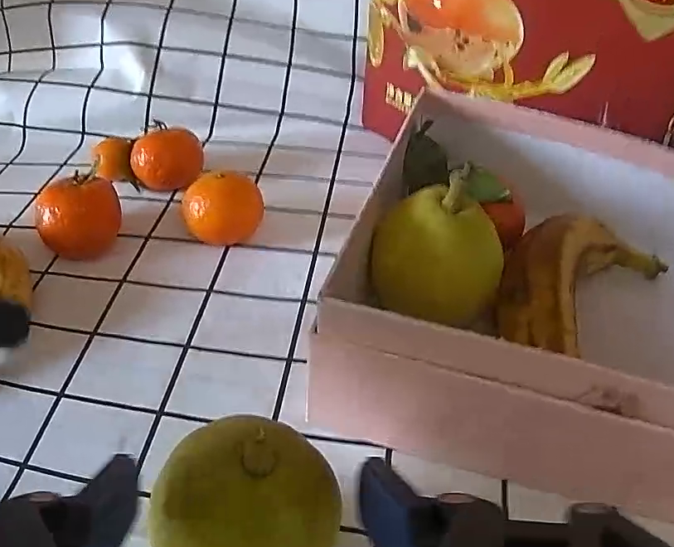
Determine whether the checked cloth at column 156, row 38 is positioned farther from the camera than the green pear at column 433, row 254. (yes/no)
Yes.

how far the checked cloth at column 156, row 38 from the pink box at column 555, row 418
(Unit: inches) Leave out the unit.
14.7

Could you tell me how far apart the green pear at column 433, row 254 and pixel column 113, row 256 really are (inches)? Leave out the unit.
7.0

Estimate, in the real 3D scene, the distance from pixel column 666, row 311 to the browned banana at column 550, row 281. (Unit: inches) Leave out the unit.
3.9

